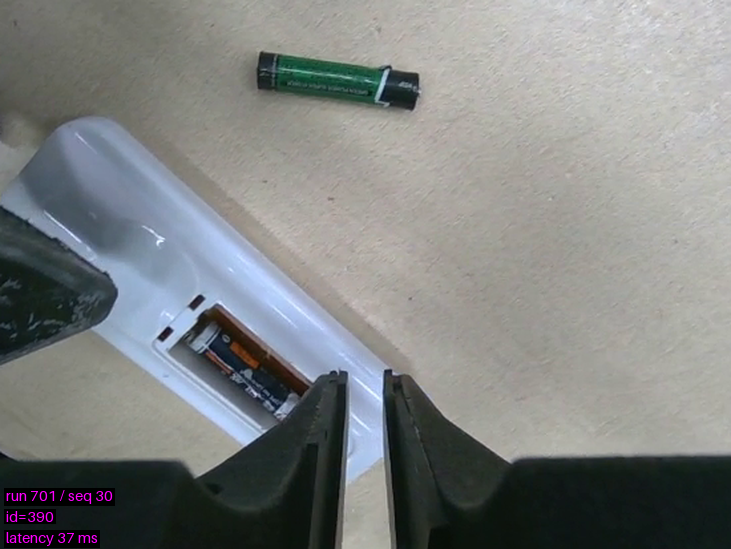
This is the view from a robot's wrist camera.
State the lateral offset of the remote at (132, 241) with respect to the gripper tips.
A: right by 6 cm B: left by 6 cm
B
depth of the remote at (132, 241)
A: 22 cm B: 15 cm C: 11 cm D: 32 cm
B
